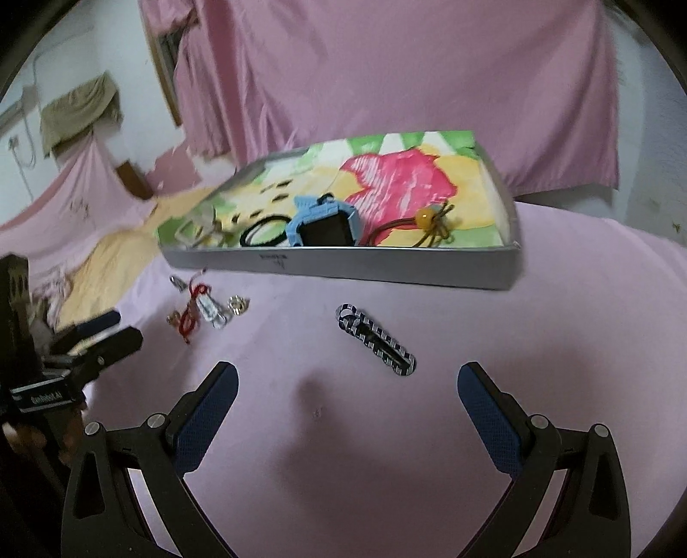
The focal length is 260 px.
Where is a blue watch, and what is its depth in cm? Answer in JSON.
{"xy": [323, 221], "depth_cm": 18.0}
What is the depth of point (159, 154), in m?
1.507
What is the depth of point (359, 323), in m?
0.155
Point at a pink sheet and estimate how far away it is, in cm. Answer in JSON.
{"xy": [332, 456], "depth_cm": 10.9}
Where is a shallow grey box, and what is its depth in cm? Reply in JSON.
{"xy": [478, 268], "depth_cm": 14.2}
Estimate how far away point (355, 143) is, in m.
0.336
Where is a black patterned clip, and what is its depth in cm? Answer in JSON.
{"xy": [354, 322], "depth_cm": 15.5}
